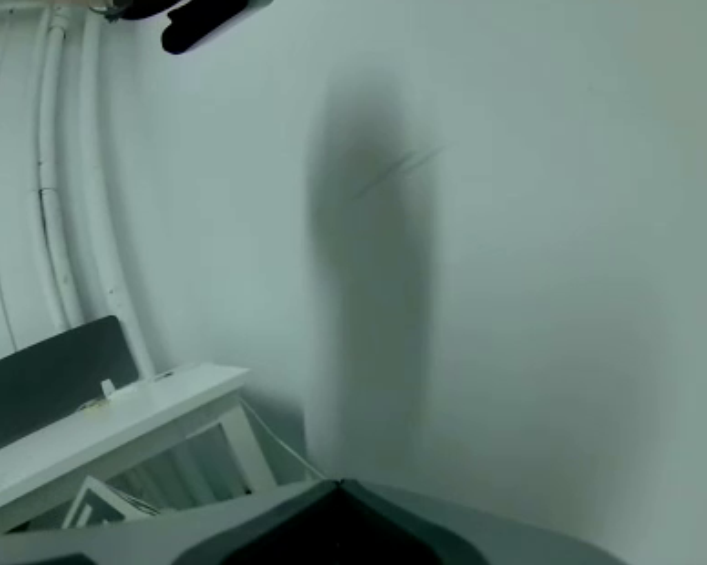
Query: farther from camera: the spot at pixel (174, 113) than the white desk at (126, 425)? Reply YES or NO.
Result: YES.
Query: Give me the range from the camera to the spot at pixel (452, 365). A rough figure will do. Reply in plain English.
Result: About 33 cm.
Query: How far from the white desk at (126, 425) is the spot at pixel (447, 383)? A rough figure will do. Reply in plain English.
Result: I get 50 cm.
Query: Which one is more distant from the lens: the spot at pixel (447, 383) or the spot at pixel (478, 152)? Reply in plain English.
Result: The spot at pixel (447, 383) is farther.
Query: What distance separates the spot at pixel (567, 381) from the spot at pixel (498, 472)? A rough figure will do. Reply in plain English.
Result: About 18 cm, straight-line.
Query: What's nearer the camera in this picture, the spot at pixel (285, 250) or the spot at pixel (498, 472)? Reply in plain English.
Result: Pretty sure it's the spot at pixel (498, 472).
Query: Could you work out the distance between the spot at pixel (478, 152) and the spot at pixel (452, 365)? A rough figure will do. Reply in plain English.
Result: Around 25 cm.
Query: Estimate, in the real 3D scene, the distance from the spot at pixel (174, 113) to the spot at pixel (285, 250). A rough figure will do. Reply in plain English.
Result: My estimate is 70 cm.
